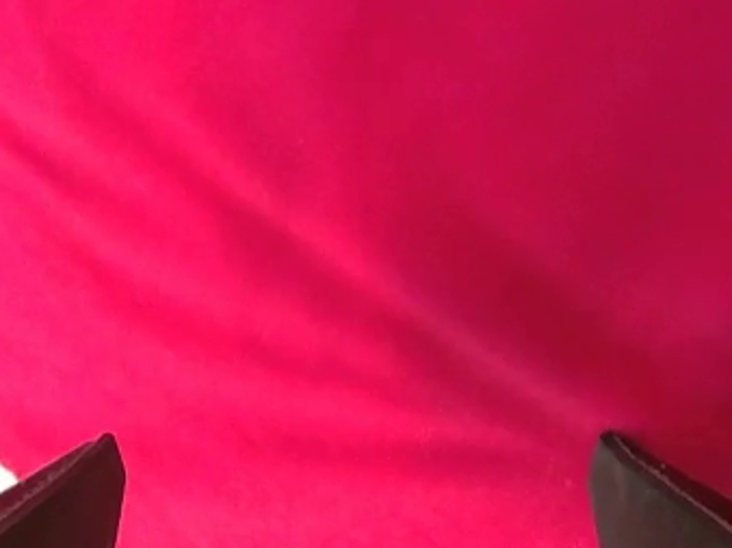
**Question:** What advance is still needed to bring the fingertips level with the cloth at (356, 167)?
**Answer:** 4.3 centimeters

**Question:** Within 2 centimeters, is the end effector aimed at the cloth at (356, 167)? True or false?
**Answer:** false

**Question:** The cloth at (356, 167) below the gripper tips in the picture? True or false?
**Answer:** false

